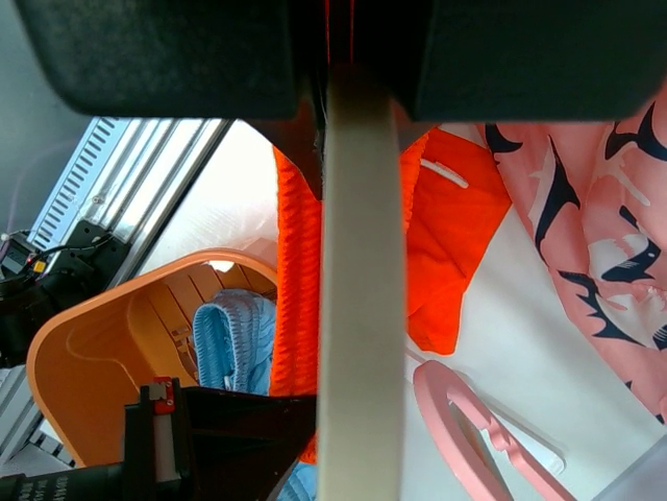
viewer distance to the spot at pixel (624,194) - 23.3 cm
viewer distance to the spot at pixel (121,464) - 15.1 cm
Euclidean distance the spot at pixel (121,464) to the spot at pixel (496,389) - 50.9 cm
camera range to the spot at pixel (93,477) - 14.4 cm
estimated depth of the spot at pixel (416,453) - 57.0 cm
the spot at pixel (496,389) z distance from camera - 54.5 cm
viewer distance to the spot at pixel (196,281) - 50.7 cm
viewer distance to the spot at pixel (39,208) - 51.5 cm
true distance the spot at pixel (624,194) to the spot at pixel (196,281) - 44.2 cm
